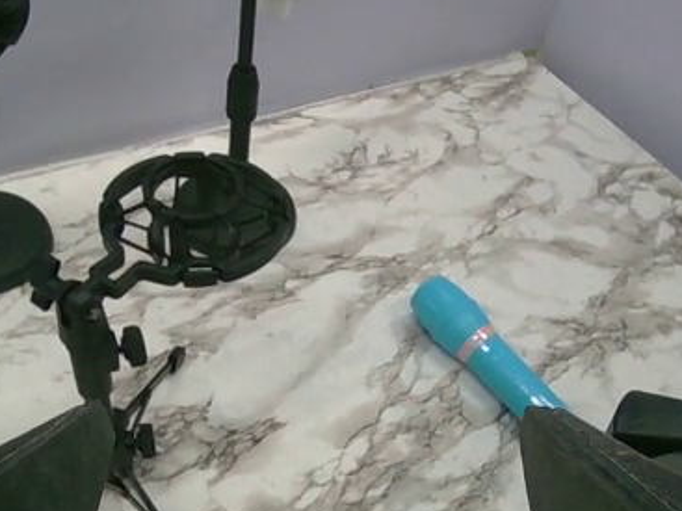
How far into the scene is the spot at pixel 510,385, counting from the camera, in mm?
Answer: 543
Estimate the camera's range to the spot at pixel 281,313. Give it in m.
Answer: 0.596
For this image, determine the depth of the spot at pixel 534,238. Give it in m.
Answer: 0.710
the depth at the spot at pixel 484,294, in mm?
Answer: 648
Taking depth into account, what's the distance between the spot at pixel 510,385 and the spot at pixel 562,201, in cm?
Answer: 28.4
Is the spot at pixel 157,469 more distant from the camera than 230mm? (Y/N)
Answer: Y
